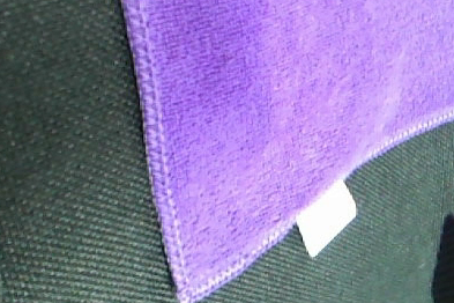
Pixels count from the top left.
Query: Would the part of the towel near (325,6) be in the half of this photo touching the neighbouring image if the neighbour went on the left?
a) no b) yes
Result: a
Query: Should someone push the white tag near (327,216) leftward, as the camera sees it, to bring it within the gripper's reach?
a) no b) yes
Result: b
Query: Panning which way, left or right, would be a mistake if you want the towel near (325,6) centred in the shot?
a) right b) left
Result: b
